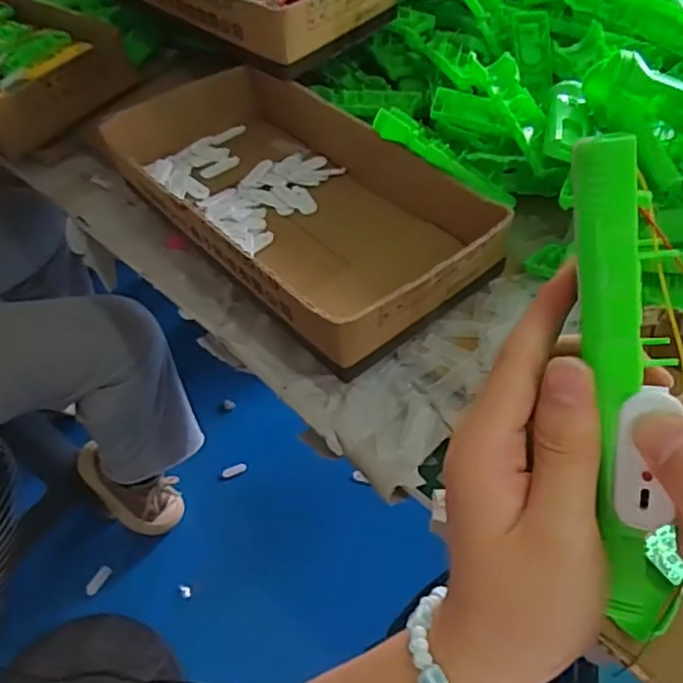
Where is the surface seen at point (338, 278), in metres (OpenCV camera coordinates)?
(-0.003, -0.058, 0.588)

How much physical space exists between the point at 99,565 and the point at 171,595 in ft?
0.509

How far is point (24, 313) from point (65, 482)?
1.576 feet

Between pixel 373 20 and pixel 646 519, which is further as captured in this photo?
pixel 373 20

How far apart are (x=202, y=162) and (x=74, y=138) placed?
222 mm

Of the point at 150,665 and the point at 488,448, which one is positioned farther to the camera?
the point at 150,665

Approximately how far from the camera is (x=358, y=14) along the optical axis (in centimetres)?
75.2

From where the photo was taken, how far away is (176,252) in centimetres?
70.4

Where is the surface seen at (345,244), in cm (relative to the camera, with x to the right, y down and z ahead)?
(0.4, -9.9, 64.3)

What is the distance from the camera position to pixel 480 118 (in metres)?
0.681

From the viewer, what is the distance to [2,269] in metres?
1.120

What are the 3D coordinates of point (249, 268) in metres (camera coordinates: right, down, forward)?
(-0.082, -0.064, 0.559)

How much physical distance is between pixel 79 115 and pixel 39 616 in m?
0.891

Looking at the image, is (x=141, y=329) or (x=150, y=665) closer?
(x=141, y=329)

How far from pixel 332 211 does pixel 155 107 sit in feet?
0.804

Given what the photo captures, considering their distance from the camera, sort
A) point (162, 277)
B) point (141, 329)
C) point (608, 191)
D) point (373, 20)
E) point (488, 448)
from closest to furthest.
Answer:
1. point (608, 191)
2. point (488, 448)
3. point (162, 277)
4. point (373, 20)
5. point (141, 329)

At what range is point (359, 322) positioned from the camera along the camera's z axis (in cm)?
49.3

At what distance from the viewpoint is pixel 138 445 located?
3.627ft

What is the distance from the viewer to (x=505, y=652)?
21.8 centimetres

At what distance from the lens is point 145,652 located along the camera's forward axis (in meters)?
1.154

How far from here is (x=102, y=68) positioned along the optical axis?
0.836m

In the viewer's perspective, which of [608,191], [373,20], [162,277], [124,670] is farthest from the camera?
[124,670]

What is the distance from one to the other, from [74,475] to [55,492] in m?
0.046
